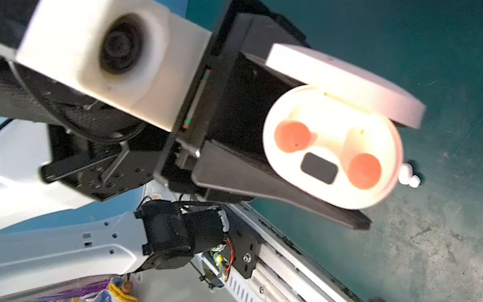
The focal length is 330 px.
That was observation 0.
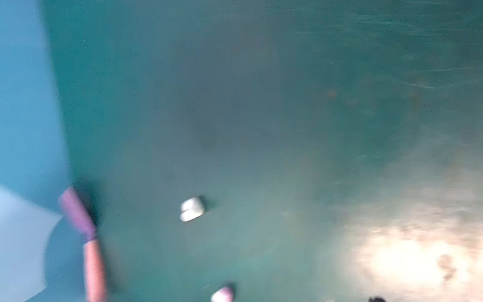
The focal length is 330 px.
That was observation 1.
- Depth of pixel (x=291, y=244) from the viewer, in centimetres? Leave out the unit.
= 30.7
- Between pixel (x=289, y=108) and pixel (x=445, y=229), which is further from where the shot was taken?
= pixel (x=289, y=108)
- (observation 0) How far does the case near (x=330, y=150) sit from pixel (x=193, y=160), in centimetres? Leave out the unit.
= 7.3
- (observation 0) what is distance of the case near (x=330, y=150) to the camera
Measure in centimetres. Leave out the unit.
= 12.1
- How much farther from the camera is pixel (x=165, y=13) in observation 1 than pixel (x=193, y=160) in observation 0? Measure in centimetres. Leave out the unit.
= 23.6
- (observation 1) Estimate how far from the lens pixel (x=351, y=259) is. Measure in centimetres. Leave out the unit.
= 25.6
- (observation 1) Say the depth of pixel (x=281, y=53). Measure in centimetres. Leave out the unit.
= 27.7
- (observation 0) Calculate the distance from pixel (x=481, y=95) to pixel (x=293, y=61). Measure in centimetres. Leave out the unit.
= 27.0
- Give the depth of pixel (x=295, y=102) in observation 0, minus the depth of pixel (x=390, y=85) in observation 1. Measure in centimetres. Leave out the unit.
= -7.6
